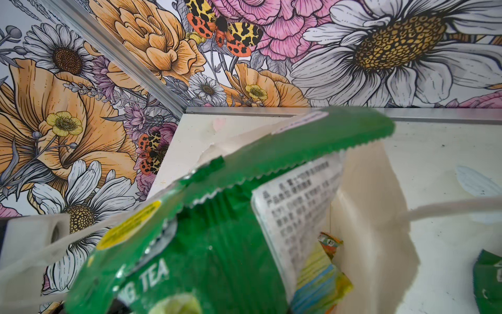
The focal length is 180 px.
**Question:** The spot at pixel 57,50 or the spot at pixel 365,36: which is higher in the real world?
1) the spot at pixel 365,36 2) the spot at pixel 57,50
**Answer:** 2) the spot at pixel 57,50

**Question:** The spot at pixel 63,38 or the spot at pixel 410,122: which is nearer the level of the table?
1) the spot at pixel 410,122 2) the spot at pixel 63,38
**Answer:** 1) the spot at pixel 410,122

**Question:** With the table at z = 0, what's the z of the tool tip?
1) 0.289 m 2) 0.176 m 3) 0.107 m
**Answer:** 1) 0.289 m

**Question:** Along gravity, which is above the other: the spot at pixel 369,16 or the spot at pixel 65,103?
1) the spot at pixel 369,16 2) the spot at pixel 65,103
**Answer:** 2) the spot at pixel 65,103

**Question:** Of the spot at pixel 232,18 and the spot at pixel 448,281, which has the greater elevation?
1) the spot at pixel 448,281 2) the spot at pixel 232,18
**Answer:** 2) the spot at pixel 232,18

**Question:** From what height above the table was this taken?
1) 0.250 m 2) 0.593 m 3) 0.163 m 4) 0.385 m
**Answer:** 4) 0.385 m

